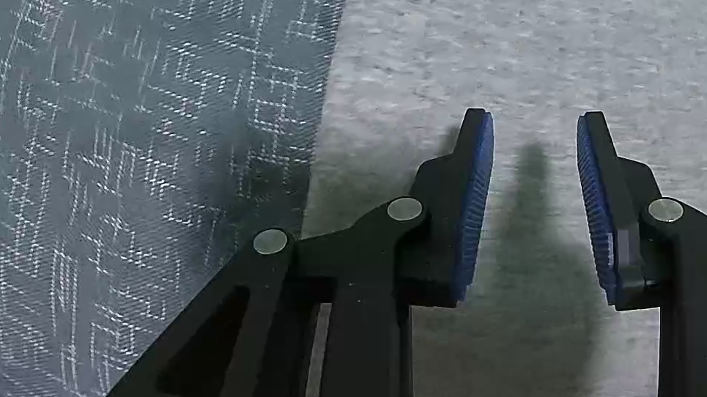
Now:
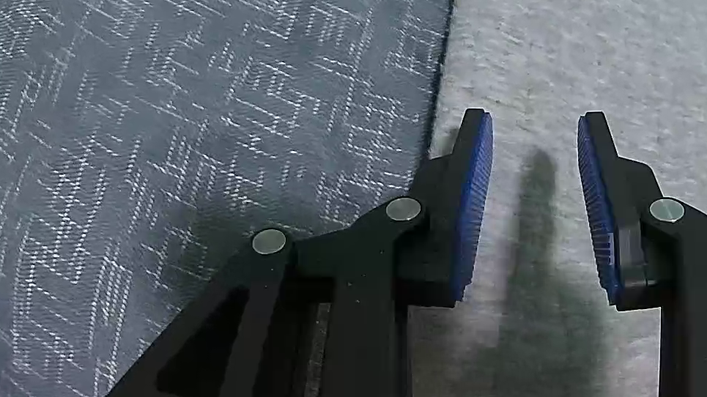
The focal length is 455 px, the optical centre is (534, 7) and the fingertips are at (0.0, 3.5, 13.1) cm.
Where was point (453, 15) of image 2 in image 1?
out of view
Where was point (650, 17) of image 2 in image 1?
out of view
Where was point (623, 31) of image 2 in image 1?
out of view
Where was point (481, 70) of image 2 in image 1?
[372, 36]
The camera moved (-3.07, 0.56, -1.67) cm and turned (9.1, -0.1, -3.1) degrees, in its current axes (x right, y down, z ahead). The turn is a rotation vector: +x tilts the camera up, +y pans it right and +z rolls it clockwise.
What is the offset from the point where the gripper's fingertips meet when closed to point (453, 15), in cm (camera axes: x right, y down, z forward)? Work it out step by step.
In image 1: out of view, so can't triangulate
Depth by eye ≈ 15.7 cm
Right of the camera = (x − centre x) × depth ÷ focal length = (453 − 534) × 15.7 ÷ 455 = -2.8 cm
Down from the camera = (y − centre y) × depth ÷ focal length = (15 − 7) × 15.7 ÷ 455 = 0.3 cm
Offset = (right, down, depth) − fingertips = (-2.8, 0.3, 15.7) − (0.0, 3.5, 13.1) = (-2.8, -3.2, 2.6) cm
Between the fingers? no
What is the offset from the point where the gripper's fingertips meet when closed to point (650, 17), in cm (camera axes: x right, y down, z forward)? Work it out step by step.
In image 1: out of view, so can't triangulate
Depth by eye ≈ 21.0 cm
Right of the camera ≈ 5.5 cm
Down from the camera ≈ 0.5 cm
Offset = (right, down, depth) − fingertips = (5.5, 0.5, 21.0) − (0.0, 3.5, 13.1) = (5.5, -3.0, 7.9) cm
Between the fingers? no
